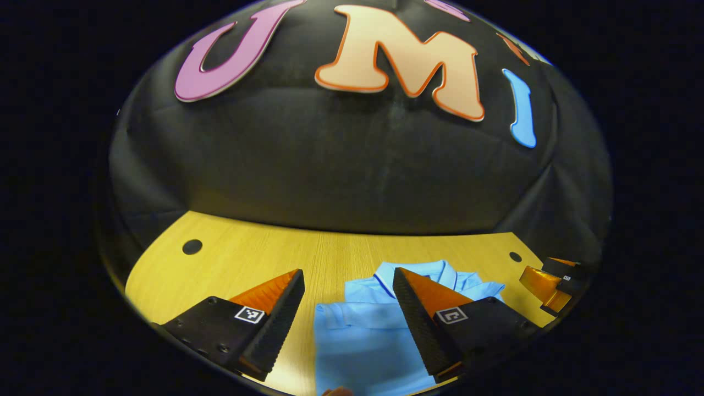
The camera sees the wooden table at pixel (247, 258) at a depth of 10 inches.
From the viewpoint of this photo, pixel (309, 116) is 10 inches away.
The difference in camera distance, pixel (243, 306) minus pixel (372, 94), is -7 inches.
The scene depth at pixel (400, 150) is 11 inches.
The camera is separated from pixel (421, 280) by 4 inches.
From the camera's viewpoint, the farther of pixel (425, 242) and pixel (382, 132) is pixel (425, 242).
